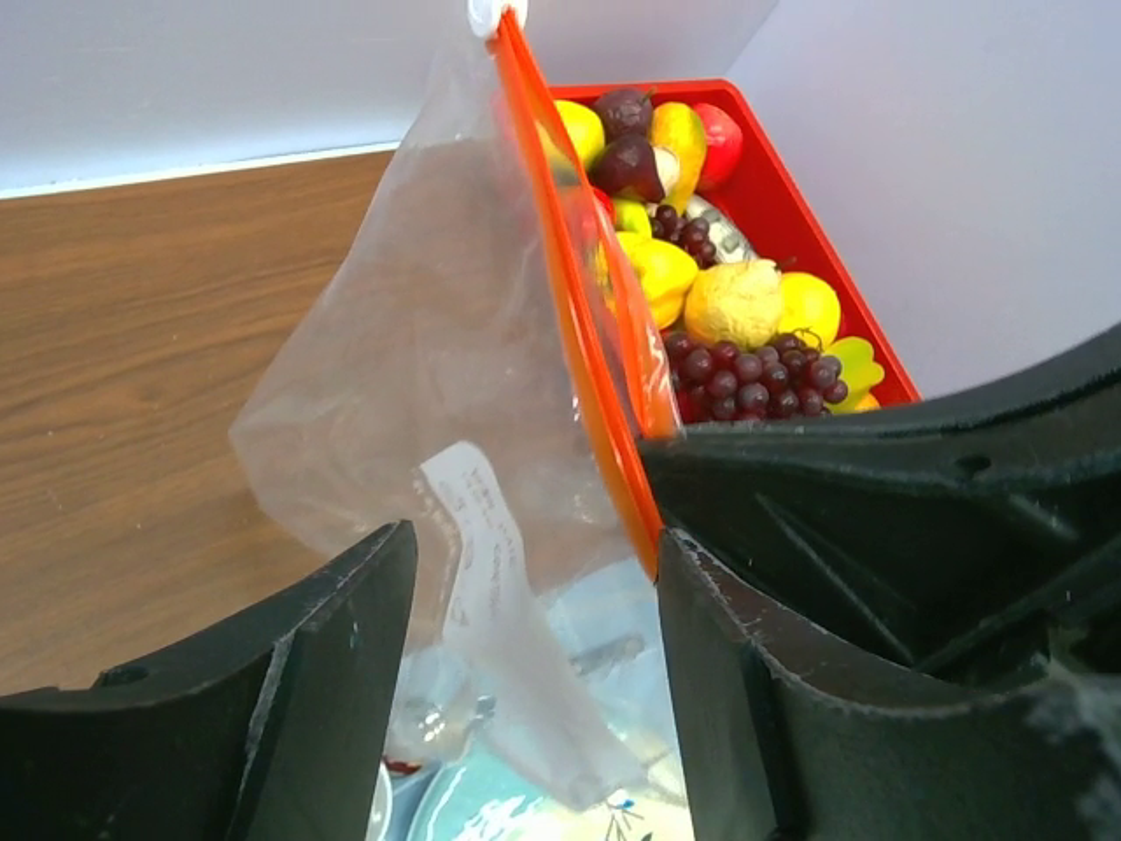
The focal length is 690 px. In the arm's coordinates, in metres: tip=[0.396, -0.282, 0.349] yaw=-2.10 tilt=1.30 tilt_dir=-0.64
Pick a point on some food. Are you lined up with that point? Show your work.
Food: pixel (733, 305)
Where the gripper would land if lowered vertically: (348, 672)
Gap right in the picture ≈ 0.229 m
Gap up in the picture ≈ 0.259 m
Picture right, in the arm's axes = (cos(yaw), sin(yaw)) = (cos(-2.10), sin(-2.10)) = (-0.505, -0.863)
Picture up, in the arm's axes = (-sin(yaw), cos(yaw)) = (0.863, -0.505)
Move = gap right × picture right + gap up × picture up = 0.229 × (-0.505, -0.863) + 0.259 × (0.863, -0.505) = (0.108, -0.328) m
Target = tip + move = (0.396, -0.282) + (0.108, -0.328) = (0.504, -0.610) m
Distance to move = √(0.108² + (-0.328)²) = 0.345 m
Lined up (within 0.02 m)? 0.345 ≥ 0.02, so no
